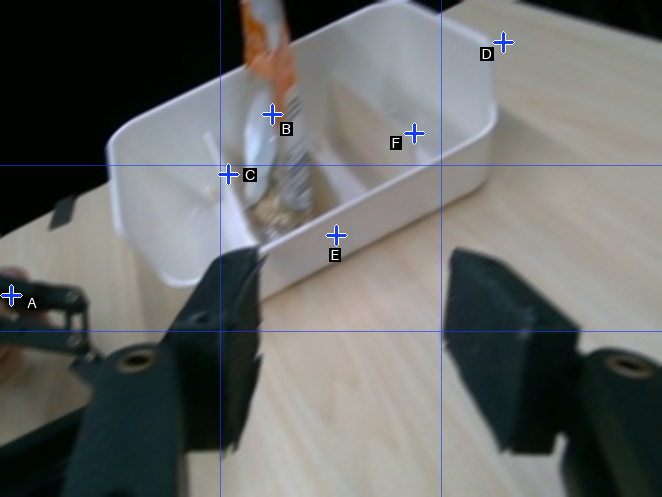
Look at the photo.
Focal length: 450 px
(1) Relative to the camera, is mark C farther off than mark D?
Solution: No
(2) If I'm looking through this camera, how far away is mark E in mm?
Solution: 272
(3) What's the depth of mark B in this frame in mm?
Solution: 274
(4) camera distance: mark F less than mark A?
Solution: No
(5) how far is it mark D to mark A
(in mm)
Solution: 445
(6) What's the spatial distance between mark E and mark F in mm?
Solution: 149
